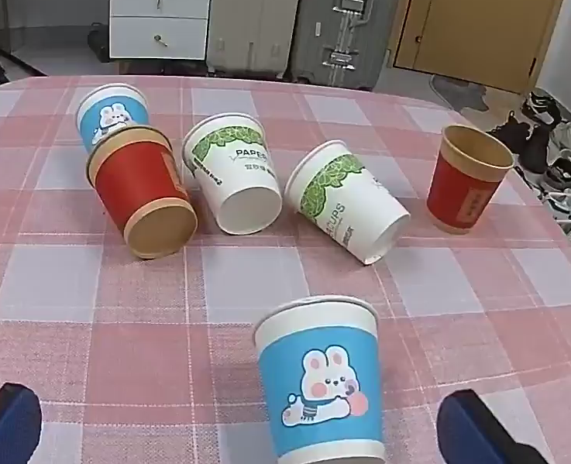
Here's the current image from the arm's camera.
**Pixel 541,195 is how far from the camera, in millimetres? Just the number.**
1411

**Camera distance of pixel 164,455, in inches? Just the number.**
9.5

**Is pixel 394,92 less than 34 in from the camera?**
no

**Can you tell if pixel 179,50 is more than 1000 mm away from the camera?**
yes

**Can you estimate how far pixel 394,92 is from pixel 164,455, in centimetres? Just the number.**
211.2

